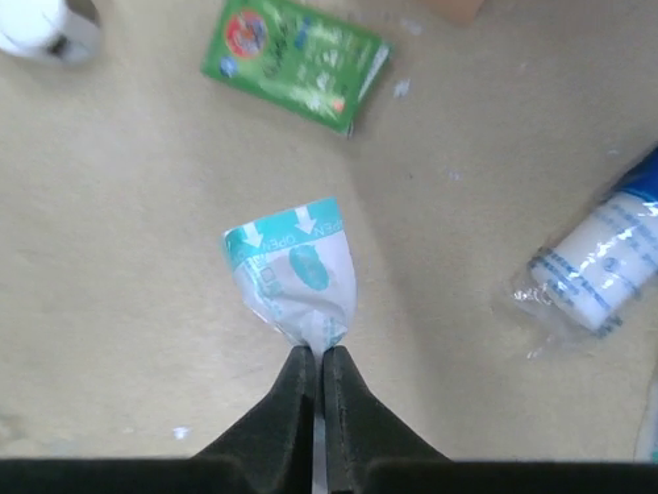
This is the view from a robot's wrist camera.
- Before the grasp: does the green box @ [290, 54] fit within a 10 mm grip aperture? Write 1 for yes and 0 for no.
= 0
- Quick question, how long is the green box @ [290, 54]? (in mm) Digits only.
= 57
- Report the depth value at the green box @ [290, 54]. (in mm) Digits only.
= 194
